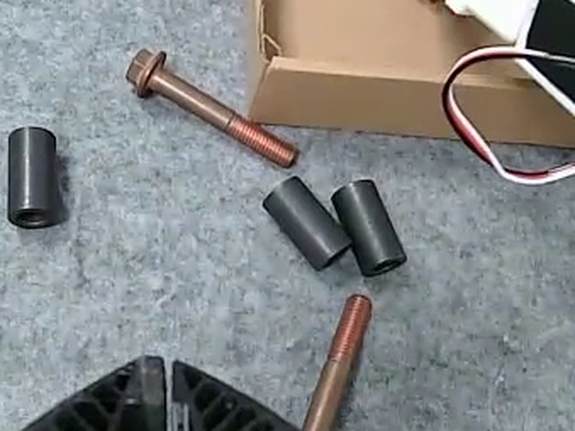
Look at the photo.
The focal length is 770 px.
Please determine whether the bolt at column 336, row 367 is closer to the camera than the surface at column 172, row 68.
yep
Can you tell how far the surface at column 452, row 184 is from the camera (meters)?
0.318 m
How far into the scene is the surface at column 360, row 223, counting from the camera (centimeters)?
28.8 cm
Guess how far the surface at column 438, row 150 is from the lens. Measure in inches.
12.8 in
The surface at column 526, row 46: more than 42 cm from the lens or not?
nope
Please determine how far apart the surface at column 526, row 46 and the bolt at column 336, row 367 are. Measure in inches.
5.0 in
